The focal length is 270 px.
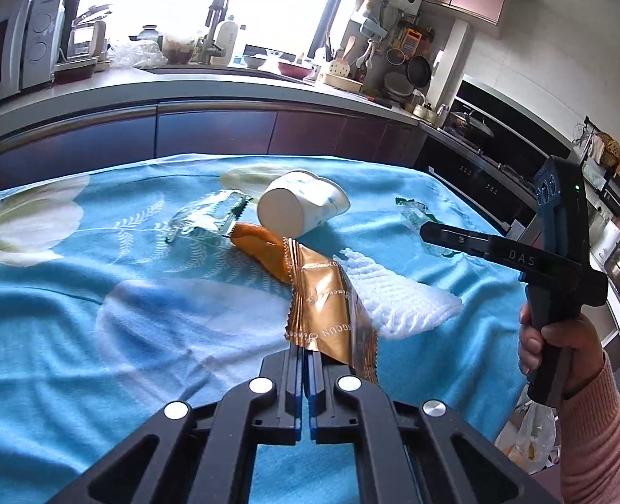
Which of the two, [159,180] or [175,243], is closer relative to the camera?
[175,243]

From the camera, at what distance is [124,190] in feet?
0.790

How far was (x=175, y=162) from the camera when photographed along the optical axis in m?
0.297

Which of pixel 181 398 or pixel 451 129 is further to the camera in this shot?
pixel 451 129

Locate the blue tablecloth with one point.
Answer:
[53, 311]

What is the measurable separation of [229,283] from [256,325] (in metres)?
0.043

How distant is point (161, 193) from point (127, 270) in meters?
0.114

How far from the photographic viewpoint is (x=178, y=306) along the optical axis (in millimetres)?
174

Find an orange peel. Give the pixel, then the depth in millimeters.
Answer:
(258,245), 227 millimeters

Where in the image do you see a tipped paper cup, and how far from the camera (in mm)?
(298, 208), 238 mm

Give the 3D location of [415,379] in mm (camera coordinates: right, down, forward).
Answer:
(83, 99, 186)

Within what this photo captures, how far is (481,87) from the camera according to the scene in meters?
1.341

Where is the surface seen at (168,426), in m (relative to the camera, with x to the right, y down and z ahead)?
(-0.037, 0.046, 0.054)

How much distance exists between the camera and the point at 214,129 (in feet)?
1.898

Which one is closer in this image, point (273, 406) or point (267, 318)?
point (273, 406)

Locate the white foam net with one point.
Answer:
(401,294)

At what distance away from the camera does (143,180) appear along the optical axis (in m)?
0.258

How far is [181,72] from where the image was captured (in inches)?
28.41

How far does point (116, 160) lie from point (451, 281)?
634mm

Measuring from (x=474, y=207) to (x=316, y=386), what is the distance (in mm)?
1537

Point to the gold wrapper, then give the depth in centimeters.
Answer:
(327, 302), 11.3 centimeters

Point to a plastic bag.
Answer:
(529, 435)

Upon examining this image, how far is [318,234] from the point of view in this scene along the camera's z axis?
0.961ft
